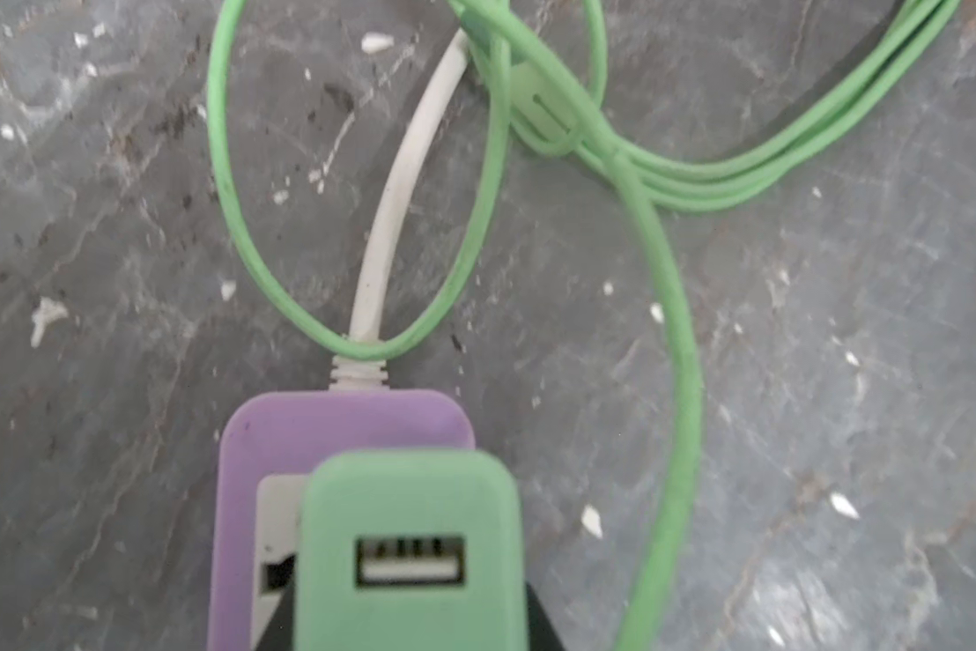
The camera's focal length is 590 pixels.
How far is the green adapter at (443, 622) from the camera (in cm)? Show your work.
True span ≈ 2.4 cm
Edges: (294, 622), (526, 622)
Span in pixels = 526 − 294 = 232 px
Depth = focal length × true span / span in pixels = 590 × 2.4 / 232 = 6.1 cm
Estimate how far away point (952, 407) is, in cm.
14.4
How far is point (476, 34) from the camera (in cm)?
16.5
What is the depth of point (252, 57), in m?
0.17
